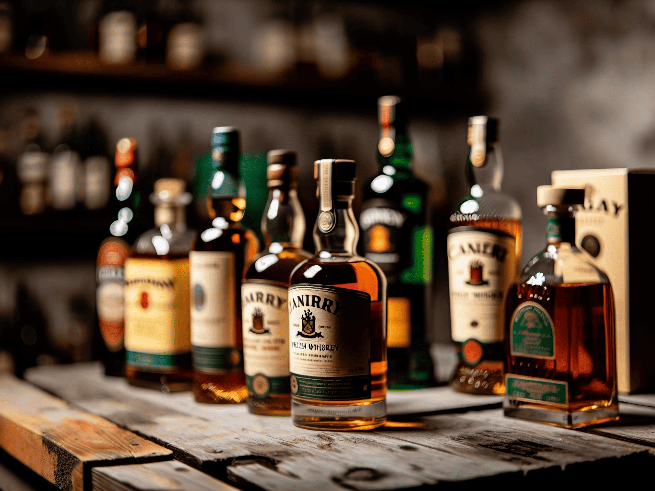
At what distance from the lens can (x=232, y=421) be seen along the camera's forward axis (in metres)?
0.95

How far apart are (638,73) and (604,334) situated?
1.97 meters

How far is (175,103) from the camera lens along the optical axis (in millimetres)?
2877

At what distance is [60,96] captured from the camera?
2690mm

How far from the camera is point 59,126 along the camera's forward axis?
264cm

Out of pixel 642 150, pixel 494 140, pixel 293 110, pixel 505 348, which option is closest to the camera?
pixel 505 348

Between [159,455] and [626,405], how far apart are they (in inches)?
24.1

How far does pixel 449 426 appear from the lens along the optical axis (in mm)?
904

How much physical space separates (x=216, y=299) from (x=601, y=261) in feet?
1.81

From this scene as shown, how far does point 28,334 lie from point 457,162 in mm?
1917

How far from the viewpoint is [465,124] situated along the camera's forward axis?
3.39 meters

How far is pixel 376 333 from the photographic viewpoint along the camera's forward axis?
2.94 feet

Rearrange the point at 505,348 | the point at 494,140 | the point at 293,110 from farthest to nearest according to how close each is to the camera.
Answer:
the point at 293,110 → the point at 494,140 → the point at 505,348

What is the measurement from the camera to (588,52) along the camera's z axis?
110 inches

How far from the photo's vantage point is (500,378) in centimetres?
110

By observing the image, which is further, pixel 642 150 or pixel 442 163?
pixel 442 163

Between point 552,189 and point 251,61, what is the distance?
2.36 m

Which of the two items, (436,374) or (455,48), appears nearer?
(436,374)

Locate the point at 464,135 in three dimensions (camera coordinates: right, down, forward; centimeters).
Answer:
(61, -49, 340)

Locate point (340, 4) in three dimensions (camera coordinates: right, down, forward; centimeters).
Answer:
(5, -102, 322)

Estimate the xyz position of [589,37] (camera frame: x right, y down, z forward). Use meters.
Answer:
(0.96, -0.77, 2.78)

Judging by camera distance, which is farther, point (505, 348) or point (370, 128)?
point (370, 128)

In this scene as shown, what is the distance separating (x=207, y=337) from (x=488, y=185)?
1.53 feet
